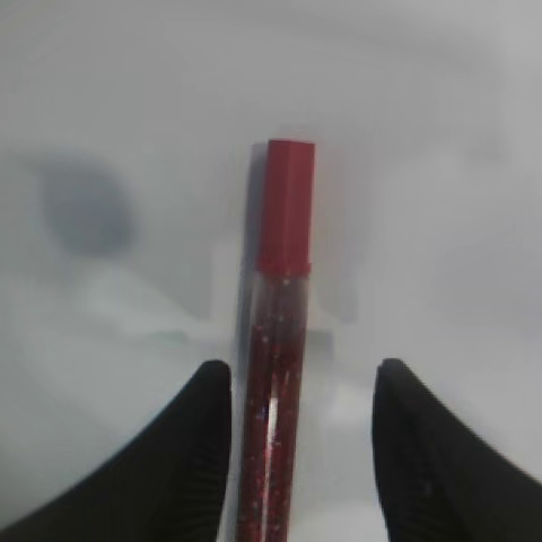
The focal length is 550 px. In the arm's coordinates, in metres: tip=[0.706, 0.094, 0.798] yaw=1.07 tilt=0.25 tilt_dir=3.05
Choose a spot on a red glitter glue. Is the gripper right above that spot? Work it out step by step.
Red glitter glue: at (281, 340)
Spot straight below the gripper: (308, 362)
Error right in the picture: about -0.006 m
Error up in the picture: about 0.007 m
Picture right, in the arm's axes = (cos(yaw), sin(yaw)) = (cos(1.07), sin(1.07)) = (0.480, 0.877)
Picture up, in the arm's axes = (-sin(yaw), cos(yaw)) = (-0.877, 0.480)
Move = error right * picture right + error up * picture up = -0.006 * (0.480, 0.877) + 0.007 * (-0.877, 0.480) = (-0.009, -0.002) m
New position = tip + move = (0.706, 0.094) + (-0.009, -0.002) = (0.697, 0.092) m
Length of the move = sqrt((-0.009)^2 + (-0.002)^2) = 0.009 m
Lined up (within 0.02 m)? 0.009 < 0.02, so yes
